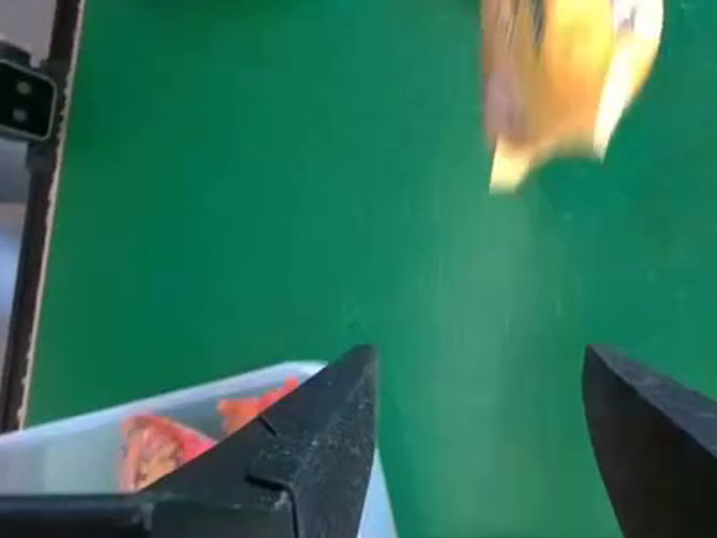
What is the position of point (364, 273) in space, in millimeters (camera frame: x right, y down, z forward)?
(5, 3, 357)

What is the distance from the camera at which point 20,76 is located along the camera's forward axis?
1.362 ft

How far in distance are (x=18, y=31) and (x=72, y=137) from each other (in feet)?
4.637

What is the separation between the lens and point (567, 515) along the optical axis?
0.302 m

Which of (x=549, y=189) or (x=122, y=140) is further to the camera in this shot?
(x=122, y=140)

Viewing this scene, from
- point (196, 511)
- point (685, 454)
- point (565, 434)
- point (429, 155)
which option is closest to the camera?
point (196, 511)

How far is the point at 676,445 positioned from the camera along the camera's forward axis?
6.8 centimetres

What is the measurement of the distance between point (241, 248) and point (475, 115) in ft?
0.555

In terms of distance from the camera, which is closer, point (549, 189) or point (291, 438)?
point (291, 438)

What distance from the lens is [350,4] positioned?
1.231 feet

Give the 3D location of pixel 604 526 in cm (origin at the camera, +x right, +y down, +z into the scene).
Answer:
(13.2, 13.8, 29.4)

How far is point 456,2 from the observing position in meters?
0.351

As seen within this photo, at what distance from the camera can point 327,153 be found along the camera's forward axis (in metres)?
0.372

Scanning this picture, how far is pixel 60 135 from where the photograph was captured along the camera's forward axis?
44.4 cm

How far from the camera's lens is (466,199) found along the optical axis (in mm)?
339

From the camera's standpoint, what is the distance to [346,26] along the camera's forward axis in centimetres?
37.5

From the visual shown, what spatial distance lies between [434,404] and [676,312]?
14.3 cm

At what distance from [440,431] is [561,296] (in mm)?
104

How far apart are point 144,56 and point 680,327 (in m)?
0.386

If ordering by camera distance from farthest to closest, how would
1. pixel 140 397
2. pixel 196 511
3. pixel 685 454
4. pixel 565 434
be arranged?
1. pixel 140 397
2. pixel 565 434
3. pixel 685 454
4. pixel 196 511

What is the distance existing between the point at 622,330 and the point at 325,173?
7.88 inches

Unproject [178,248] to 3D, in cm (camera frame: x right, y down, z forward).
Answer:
(-11.6, -1.3, 40.5)

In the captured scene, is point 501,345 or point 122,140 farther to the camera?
point 122,140
